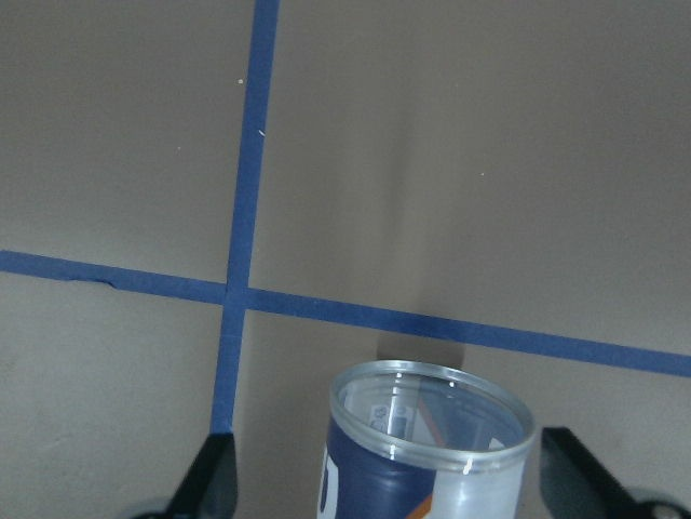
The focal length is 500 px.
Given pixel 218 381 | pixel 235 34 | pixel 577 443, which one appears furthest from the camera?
pixel 218 381

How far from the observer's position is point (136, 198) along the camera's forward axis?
0.700 feet

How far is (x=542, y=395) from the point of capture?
0.220 m

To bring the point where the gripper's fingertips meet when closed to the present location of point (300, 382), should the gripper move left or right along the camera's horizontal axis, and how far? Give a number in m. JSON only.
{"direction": "left", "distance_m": 0.033}

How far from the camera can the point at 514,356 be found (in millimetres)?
218

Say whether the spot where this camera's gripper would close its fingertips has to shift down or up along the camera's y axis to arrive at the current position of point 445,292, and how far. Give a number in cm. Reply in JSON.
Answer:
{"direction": "up", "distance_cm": 4.5}

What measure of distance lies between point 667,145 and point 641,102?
0.021 metres

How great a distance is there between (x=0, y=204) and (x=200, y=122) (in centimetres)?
9.5

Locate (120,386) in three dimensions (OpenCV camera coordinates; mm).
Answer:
(-102, 56, 225)

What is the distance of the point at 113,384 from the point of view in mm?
225

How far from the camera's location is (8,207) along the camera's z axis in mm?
216

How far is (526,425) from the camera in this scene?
20.6 centimetres

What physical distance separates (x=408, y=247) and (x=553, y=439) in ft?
0.322

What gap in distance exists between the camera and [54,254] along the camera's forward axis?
0.715 ft

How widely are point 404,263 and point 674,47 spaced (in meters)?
0.137

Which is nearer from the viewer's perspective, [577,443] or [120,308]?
[577,443]

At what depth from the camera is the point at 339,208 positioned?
8.32 inches

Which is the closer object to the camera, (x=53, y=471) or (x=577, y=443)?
(x=577, y=443)

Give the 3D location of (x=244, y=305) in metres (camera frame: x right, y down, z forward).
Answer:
(-0.044, 0.019, 0.218)

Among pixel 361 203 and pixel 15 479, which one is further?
pixel 15 479

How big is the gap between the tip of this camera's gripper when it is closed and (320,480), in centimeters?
8.4

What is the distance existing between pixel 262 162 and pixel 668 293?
7.09 inches

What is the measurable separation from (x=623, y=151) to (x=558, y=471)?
136 millimetres

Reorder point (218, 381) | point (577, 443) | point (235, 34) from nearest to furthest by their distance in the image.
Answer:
1. point (577, 443)
2. point (235, 34)
3. point (218, 381)

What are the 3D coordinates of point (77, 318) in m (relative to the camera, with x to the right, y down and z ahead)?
(-0.119, 0.025, 0.221)

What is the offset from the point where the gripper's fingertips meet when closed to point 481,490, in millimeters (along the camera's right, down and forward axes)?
(31, 16, 2)

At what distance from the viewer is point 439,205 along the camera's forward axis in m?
0.210
